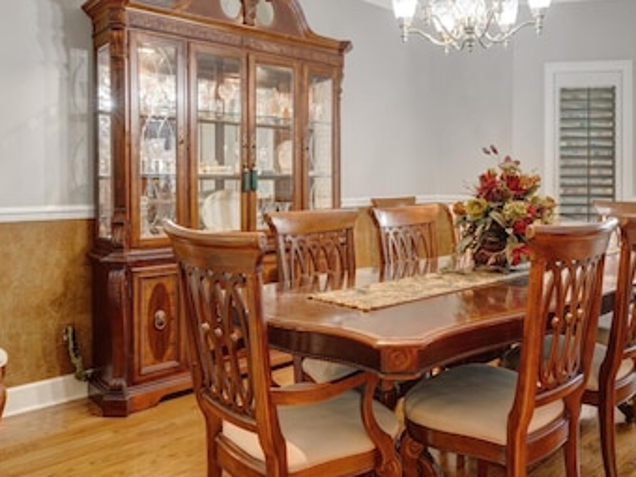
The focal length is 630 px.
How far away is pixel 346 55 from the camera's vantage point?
4834mm

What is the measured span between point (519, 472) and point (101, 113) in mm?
2870

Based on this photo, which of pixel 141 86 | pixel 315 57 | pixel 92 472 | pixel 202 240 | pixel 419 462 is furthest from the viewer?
pixel 315 57

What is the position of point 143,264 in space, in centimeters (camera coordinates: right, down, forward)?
(-88, 13, 340)

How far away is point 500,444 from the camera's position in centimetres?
179

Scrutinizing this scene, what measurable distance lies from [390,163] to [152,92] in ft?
7.43

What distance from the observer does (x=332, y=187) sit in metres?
4.36

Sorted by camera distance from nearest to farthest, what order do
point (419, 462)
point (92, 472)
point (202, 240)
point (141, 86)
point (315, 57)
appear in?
point (202, 240), point (419, 462), point (92, 472), point (141, 86), point (315, 57)

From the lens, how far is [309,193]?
4.22 m

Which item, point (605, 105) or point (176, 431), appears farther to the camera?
point (605, 105)

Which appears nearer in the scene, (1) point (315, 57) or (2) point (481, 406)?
(2) point (481, 406)

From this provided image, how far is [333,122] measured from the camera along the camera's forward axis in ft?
14.2

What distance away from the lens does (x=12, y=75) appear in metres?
3.36

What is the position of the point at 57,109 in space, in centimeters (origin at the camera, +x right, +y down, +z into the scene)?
(-136, -69, 351)

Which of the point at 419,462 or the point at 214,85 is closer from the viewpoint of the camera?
the point at 419,462

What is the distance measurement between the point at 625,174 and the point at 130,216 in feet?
12.0

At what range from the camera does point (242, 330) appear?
1698 millimetres

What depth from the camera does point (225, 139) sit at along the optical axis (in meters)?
3.82

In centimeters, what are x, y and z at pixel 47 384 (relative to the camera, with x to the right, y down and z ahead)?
(-140, 76, 356)

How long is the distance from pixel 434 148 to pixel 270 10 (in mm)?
1915

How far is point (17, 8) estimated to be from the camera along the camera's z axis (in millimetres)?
3353

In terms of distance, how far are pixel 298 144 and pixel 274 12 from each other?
83 cm

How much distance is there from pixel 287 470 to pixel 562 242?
0.95 meters
